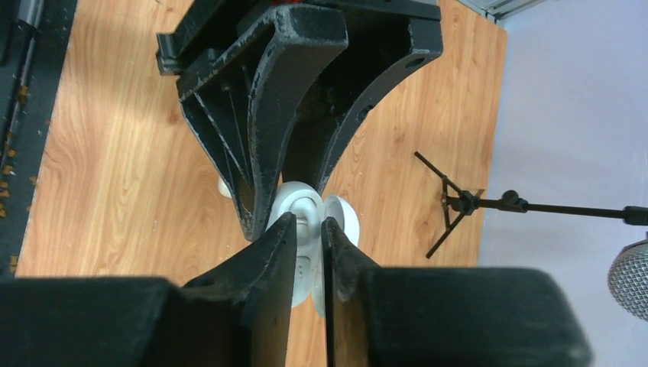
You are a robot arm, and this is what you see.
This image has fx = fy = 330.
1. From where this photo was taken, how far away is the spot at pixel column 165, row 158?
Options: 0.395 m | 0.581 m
0.395 m
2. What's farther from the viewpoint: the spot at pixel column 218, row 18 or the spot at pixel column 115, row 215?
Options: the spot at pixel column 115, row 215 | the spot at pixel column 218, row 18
the spot at pixel column 115, row 215
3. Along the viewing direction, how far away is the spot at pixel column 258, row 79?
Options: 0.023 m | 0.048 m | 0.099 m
0.099 m
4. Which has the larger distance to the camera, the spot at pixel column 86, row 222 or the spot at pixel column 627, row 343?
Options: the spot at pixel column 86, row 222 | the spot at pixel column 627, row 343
the spot at pixel column 627, row 343
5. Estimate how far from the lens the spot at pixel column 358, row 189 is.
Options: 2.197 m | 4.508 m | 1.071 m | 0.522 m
0.522 m
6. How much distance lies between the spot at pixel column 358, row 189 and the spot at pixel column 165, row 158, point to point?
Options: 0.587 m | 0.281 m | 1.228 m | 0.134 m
0.281 m
